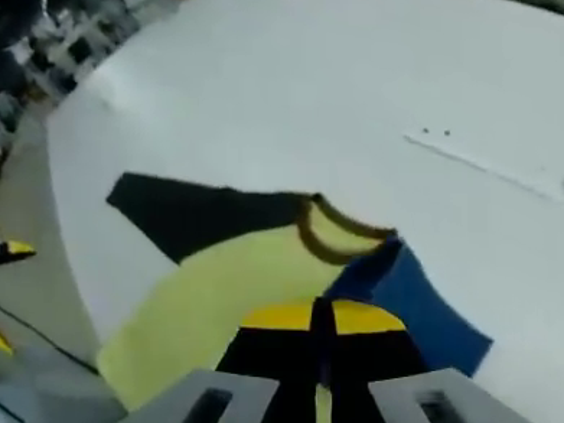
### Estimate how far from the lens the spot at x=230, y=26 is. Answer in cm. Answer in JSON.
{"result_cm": 90.2}

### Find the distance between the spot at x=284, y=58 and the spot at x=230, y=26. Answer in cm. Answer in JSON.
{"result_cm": 41.5}

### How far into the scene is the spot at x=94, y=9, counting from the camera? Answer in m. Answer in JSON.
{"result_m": 3.973}

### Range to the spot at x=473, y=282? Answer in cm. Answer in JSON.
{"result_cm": 29.0}

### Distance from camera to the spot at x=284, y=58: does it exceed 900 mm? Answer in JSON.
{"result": false}

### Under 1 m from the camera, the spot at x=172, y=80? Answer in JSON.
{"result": true}

